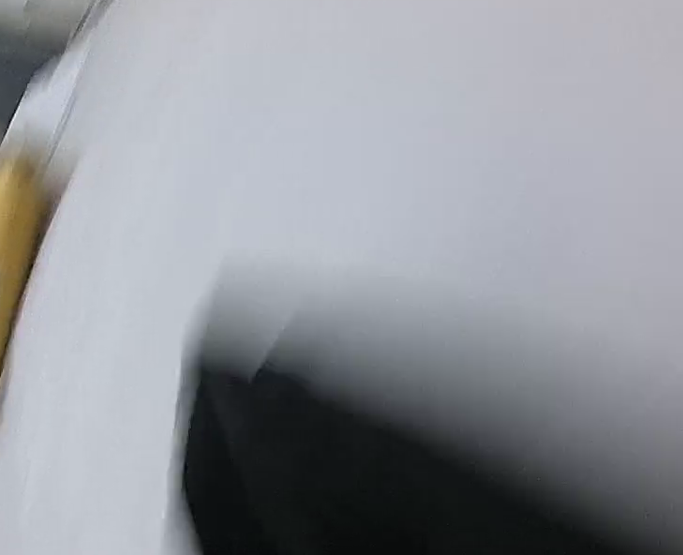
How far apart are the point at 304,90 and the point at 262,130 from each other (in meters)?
0.027

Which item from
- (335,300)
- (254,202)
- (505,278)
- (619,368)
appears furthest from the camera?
(254,202)

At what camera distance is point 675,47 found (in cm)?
10.0

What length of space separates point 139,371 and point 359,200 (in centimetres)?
15.7

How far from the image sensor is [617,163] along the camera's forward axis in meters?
0.103

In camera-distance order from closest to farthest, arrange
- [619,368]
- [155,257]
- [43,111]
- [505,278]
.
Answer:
[619,368] → [505,278] → [155,257] → [43,111]

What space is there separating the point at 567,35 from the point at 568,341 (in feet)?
0.250

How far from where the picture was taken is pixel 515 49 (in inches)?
5.37

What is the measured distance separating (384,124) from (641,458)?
0.119 meters

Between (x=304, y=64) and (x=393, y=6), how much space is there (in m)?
0.051

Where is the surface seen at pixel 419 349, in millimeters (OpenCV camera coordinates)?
(17, 16, 128)

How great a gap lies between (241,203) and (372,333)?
0.356 feet

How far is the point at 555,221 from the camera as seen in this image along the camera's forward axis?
0.110 m

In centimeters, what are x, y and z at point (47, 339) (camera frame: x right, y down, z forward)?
(-28.0, 4.8, 50.5)

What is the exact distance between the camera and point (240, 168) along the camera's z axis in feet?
0.797

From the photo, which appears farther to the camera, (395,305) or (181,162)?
(181,162)

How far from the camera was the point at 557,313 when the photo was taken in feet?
0.338

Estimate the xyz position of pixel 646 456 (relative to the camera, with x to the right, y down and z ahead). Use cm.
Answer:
(5.0, 2.5, 8.1)

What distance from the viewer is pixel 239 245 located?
21.7 centimetres

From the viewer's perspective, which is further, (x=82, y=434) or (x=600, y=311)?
(x=82, y=434)

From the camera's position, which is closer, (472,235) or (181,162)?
(472,235)

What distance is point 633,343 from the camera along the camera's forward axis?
0.089 m

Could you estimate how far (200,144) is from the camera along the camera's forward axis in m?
0.298
